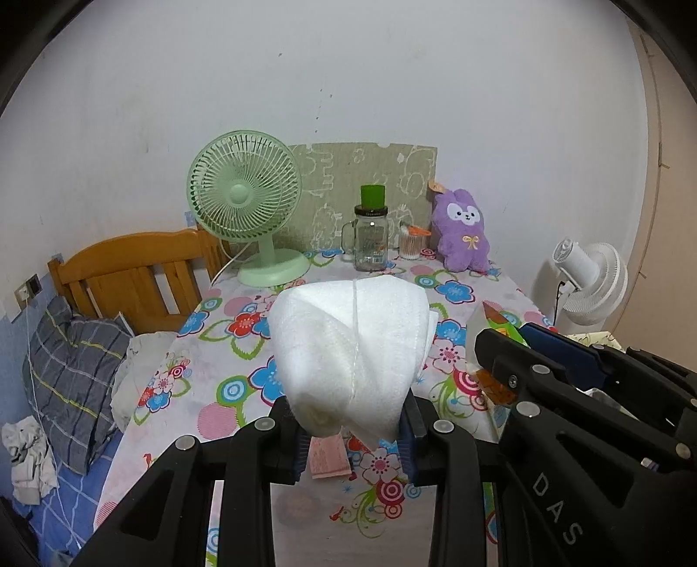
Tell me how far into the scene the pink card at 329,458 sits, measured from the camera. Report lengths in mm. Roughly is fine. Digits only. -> 239
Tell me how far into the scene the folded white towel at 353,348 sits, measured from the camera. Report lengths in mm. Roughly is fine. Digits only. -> 90
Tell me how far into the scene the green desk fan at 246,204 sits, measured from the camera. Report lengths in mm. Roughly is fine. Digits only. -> 413
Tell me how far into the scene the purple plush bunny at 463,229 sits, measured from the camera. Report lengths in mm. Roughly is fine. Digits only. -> 571
